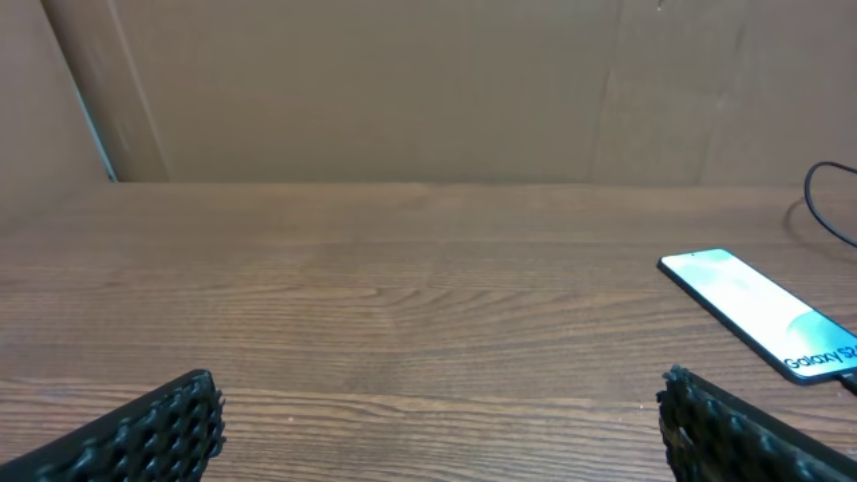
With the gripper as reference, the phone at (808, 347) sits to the right.
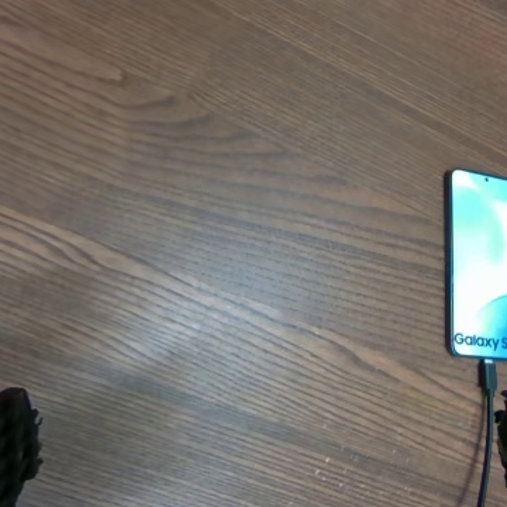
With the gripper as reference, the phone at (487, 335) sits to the right.
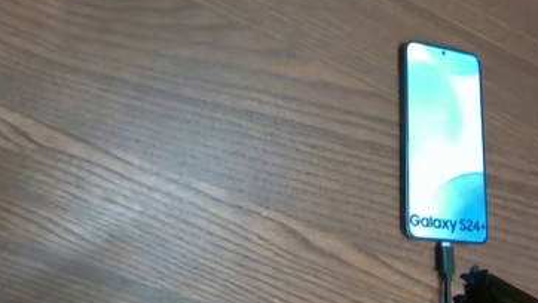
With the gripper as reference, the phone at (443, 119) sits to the right.
